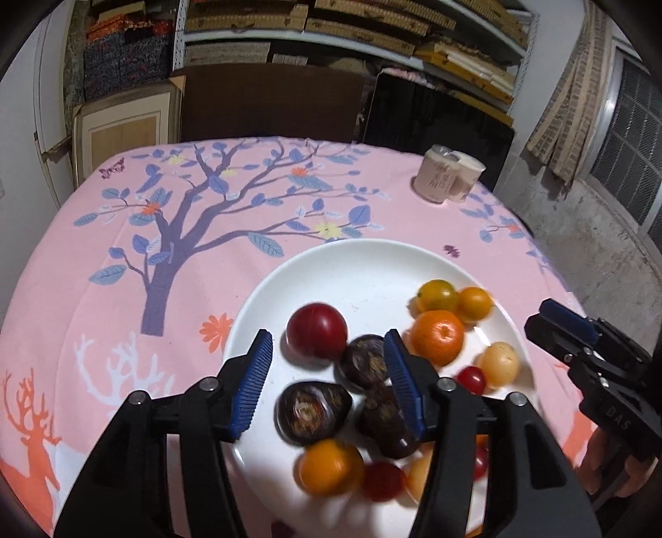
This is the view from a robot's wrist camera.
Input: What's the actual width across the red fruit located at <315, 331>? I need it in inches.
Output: 1.5 in
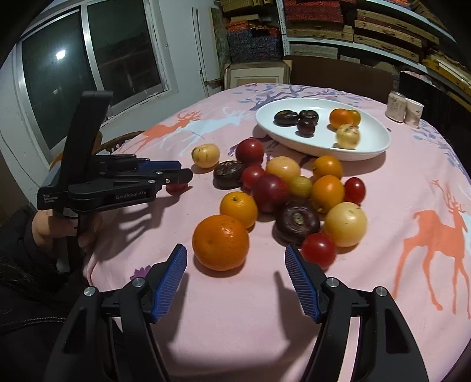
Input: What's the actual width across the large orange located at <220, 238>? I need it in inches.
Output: 1.7 in
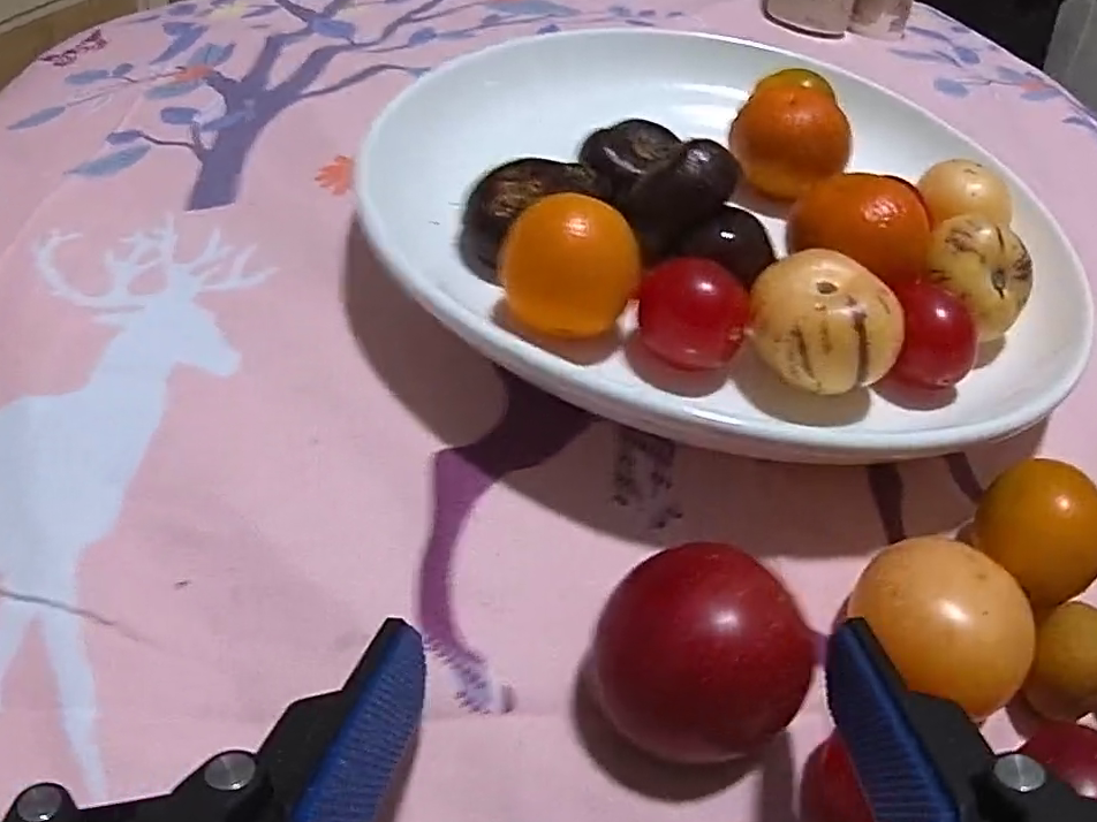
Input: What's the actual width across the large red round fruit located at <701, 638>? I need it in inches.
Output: 1.5 in
